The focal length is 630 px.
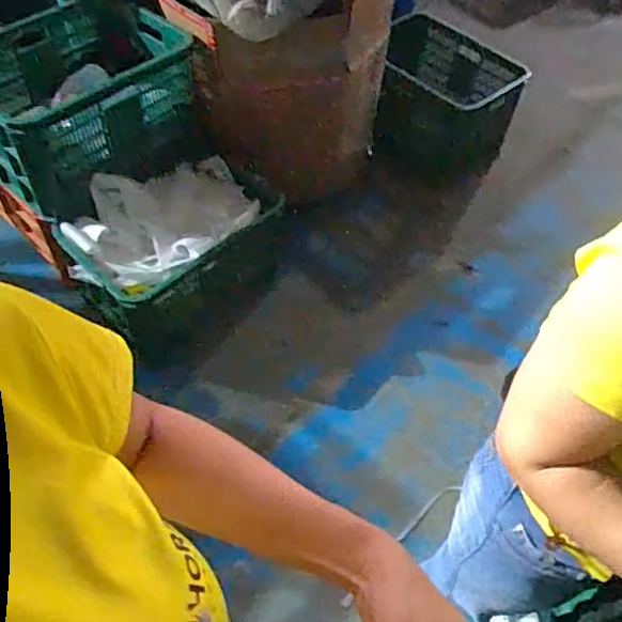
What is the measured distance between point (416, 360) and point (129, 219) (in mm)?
796

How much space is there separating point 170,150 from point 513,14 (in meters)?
1.716

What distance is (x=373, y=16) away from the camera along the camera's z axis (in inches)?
61.36

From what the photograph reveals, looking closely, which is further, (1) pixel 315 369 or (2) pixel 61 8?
(1) pixel 315 369

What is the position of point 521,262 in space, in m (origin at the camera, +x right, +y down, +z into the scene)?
(0.587, -0.136, 1.752)

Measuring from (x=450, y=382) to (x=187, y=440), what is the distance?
1.225m

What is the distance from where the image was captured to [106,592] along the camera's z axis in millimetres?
263

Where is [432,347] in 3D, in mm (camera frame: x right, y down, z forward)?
(322, 98, 1663)

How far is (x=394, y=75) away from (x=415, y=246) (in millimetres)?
474

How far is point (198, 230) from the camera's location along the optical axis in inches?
57.23

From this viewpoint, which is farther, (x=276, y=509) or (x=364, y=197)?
(x=364, y=197)

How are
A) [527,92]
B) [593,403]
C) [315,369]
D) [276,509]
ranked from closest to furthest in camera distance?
1. [276,509]
2. [593,403]
3. [315,369]
4. [527,92]

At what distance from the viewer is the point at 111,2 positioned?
4.393ft

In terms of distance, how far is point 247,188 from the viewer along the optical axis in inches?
60.98

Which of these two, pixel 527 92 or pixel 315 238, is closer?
pixel 315 238

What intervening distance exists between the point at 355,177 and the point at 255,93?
1.304 feet

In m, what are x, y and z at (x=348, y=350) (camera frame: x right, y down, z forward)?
(0.100, 0.103, 1.651)

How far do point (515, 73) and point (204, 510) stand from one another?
1.835 metres

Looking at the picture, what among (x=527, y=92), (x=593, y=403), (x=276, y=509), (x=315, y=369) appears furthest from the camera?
(x=527, y=92)

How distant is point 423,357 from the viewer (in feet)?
5.409

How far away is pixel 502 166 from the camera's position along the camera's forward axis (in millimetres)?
2109

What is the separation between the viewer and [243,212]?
59.41 inches

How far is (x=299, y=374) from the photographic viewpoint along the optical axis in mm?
1566
